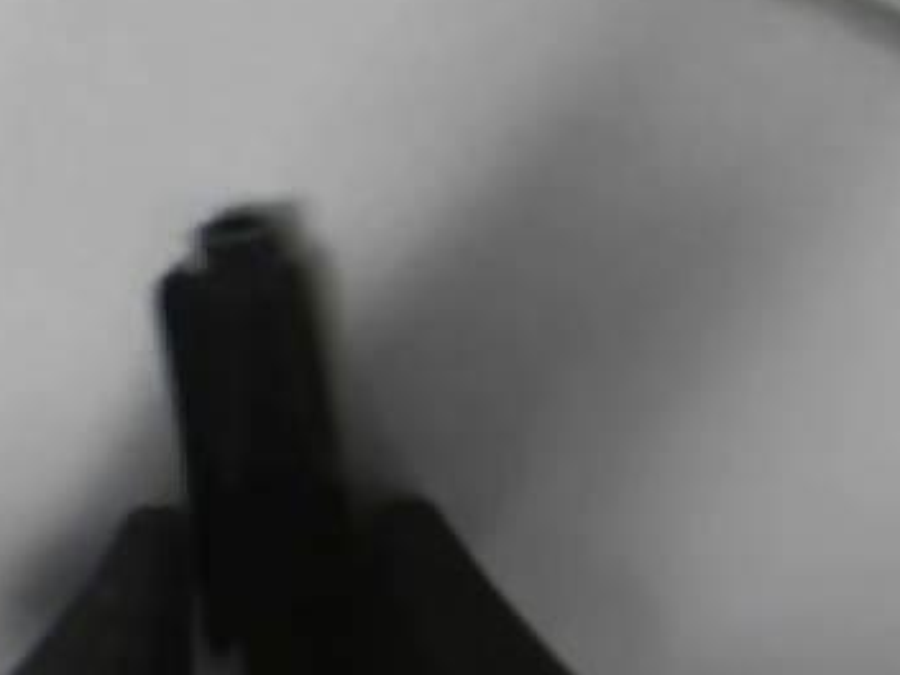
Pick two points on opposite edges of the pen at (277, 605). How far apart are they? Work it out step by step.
True span ≈ 1.5 cm
Endpoints: (203, 616), (357, 595)
Apparent span = sqrt((357 - 203)^2 + (616 - 595)^2) = 155 px
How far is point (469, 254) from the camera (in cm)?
10.6
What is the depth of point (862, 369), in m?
0.110
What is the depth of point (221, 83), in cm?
10.0
